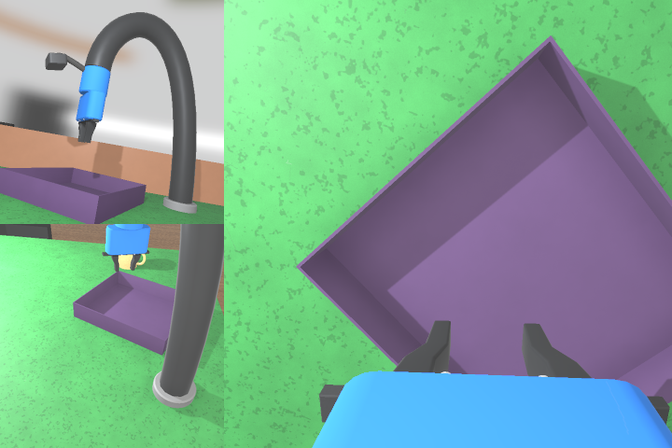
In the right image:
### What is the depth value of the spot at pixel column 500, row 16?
Approx. 24.7 centimeters.

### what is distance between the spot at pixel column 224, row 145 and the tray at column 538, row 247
Approx. 28.2 centimeters.

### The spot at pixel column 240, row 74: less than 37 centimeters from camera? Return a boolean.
True

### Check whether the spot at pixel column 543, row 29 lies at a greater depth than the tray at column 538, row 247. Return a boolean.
False

